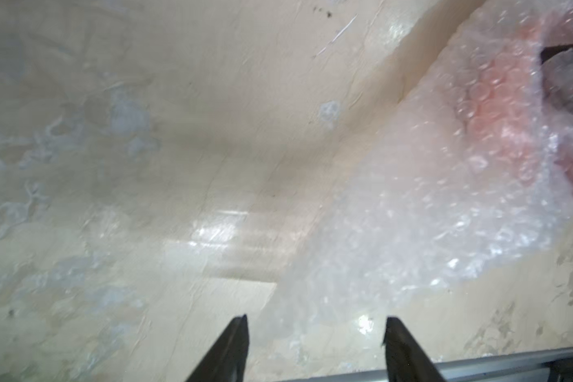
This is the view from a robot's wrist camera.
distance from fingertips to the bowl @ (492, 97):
5.4 inches.
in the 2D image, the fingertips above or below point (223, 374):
Above.
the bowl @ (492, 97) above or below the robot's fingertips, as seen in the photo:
Above.
